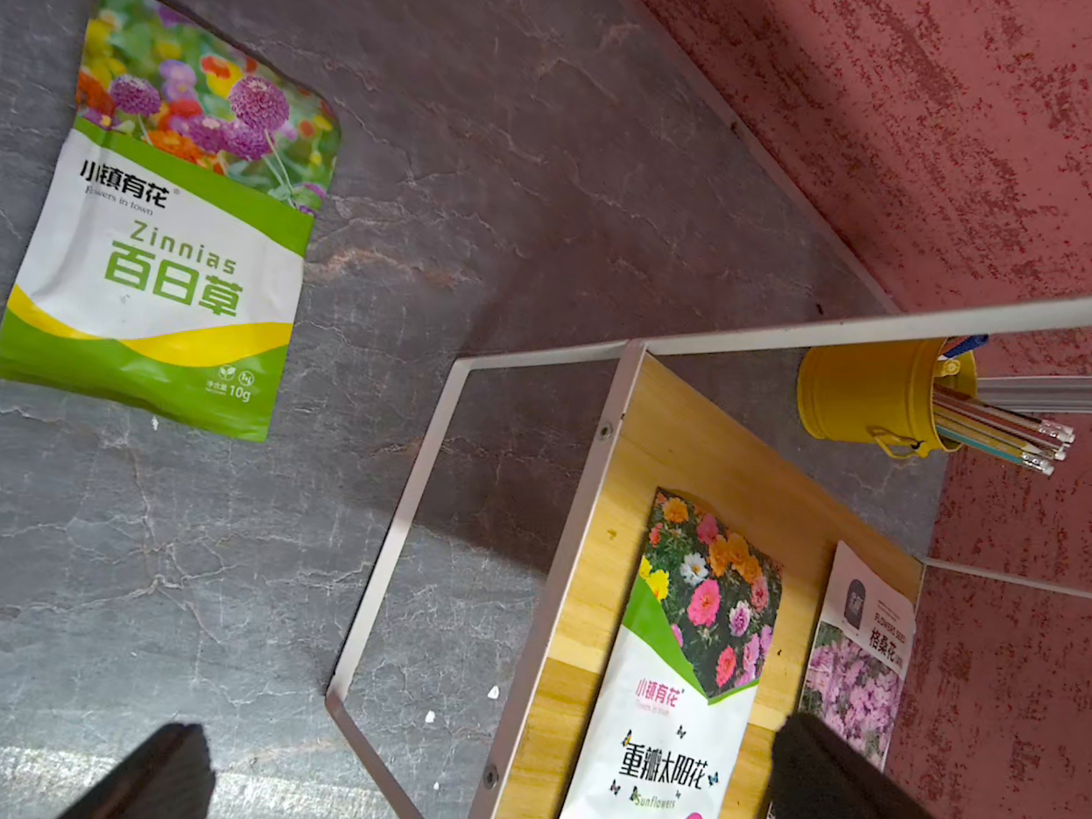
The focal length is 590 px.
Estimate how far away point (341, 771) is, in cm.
34.5
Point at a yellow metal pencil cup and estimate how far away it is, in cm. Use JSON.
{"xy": [865, 385], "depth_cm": 52.6}
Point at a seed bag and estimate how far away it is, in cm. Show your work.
Pixel: (158, 279)
Edge pixels: (126, 403), (230, 44)
Size in the image = √((230 - 126)² + (403 - 44)²) = 374 px
Physical size ≈ 17.2 cm
Depth = focal length · physical size / size in the image = 590 · 17.2 / 374 = 27.1 cm
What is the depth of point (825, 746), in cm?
8.4
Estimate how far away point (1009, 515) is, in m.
0.742
